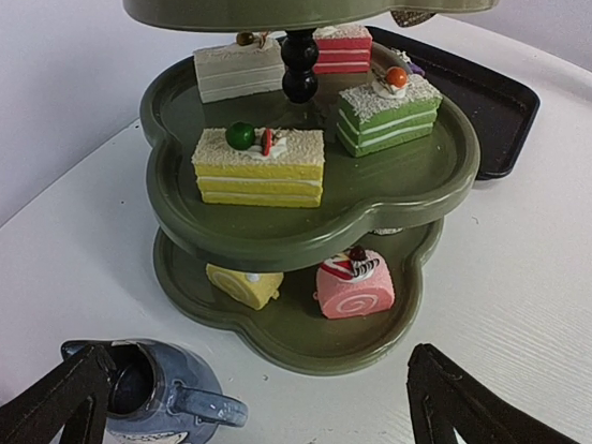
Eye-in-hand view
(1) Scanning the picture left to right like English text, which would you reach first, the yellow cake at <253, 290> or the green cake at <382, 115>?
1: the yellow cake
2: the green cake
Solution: 1
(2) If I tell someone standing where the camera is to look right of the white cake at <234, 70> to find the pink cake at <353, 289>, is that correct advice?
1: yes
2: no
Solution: 1
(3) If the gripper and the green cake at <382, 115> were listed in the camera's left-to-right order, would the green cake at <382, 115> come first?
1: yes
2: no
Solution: 2
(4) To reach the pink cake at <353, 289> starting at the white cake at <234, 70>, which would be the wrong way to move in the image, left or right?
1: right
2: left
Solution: 2
